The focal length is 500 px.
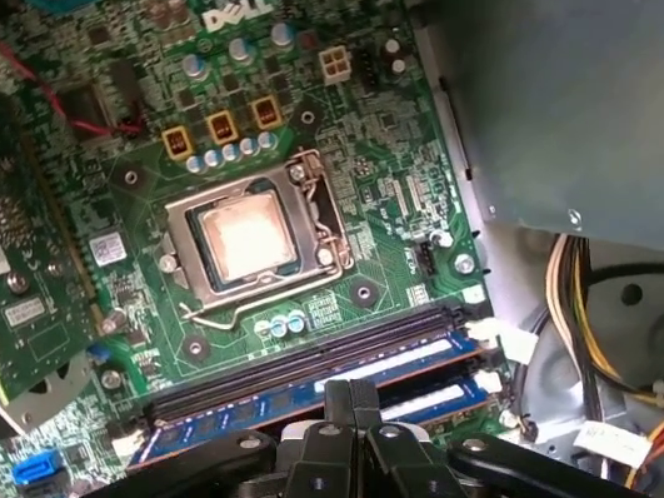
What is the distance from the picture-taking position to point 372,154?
0.661ft

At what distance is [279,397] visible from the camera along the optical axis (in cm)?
19.0

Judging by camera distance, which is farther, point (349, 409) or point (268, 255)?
point (268, 255)

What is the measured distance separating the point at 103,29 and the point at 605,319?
0.802ft

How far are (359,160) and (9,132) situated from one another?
133 mm

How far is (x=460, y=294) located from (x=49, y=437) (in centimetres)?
18.9

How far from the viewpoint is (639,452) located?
0.627 ft

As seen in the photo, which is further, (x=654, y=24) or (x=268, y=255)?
(x=268, y=255)

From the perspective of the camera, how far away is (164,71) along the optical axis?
193 mm

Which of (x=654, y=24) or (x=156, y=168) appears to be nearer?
(x=654, y=24)

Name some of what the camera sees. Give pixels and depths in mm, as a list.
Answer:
- motherboard (321, 148): 200 mm
- CPU socket (243, 235): 197 mm

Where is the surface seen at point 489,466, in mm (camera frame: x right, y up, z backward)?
(33, -46, -103)

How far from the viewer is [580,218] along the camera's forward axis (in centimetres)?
13.8

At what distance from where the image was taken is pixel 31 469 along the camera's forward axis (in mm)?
200

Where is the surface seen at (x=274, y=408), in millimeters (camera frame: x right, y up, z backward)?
(-22, -60, -182)

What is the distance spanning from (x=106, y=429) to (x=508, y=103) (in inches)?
8.04

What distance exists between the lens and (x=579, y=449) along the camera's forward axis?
226 mm

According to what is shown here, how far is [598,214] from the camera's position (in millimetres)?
130
